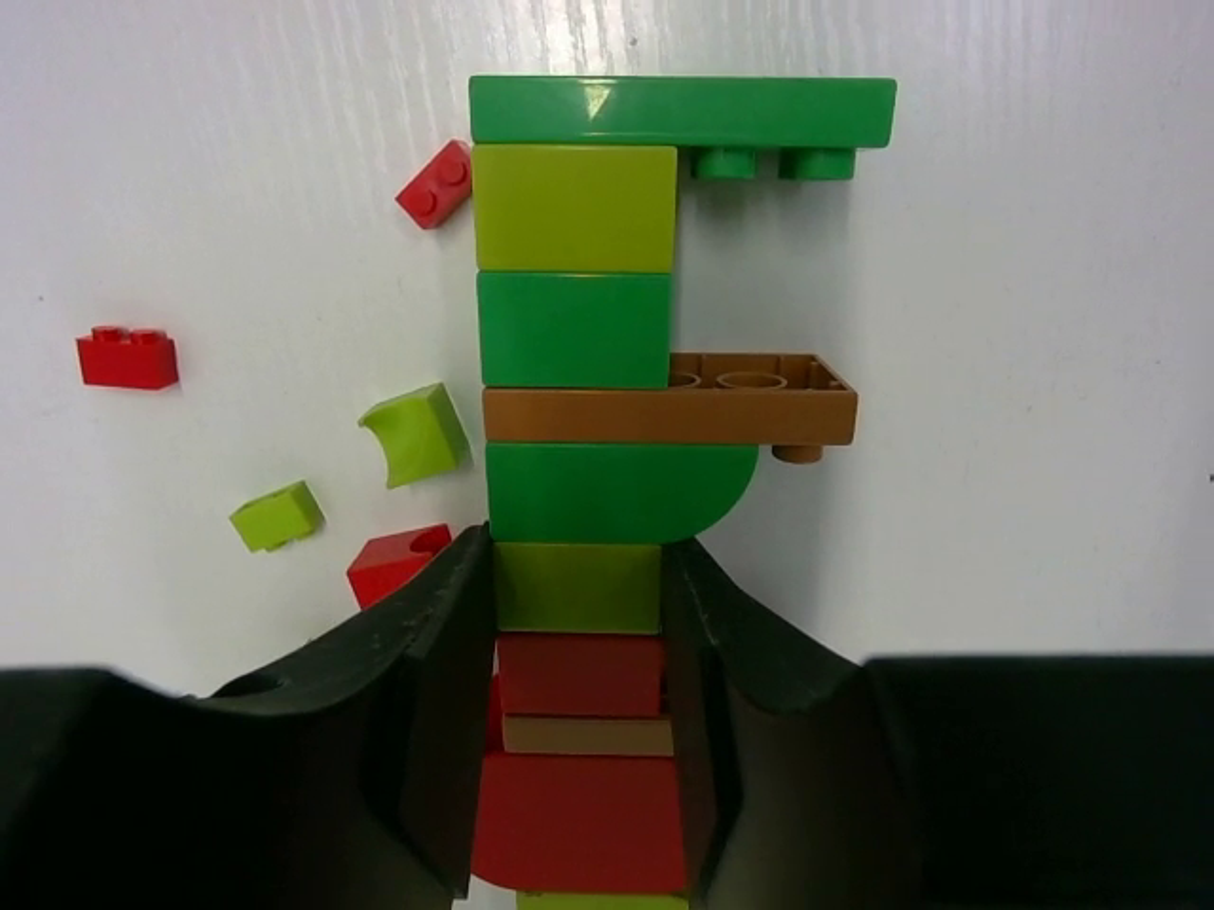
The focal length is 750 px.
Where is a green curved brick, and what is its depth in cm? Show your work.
Location: (554, 491)
Edge pixels: (489, 492), (740, 495)
Size in the image = √((740 - 489)² + (495 - 492)²) = 251 px
True size ≈ 4.4 cm
Distance from the camera = focal length × true size / size in the image = 750 × 4.4 / 251 = 13.1 cm
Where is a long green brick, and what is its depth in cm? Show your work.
Location: (680, 112)
Edge pixels: (471, 110), (892, 113)
Size in the image = √((892 - 471)² + (113 - 110)²) = 421 px
True size ≈ 6.2 cm
Distance from the camera = focal length × true size / size in the image = 750 × 6.2 / 421 = 11.0 cm
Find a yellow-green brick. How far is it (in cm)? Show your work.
Location: (558, 207)
Edge pixels: (475, 208), (674, 208)
Size in the image = 674 - 475 = 199 px
True size ≈ 3.0 cm
Distance from the camera = focal length × true size / size in the image = 750 × 3.0 / 199 = 11.3 cm
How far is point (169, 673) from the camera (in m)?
0.185
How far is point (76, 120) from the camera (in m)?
0.142
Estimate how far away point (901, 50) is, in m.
0.133
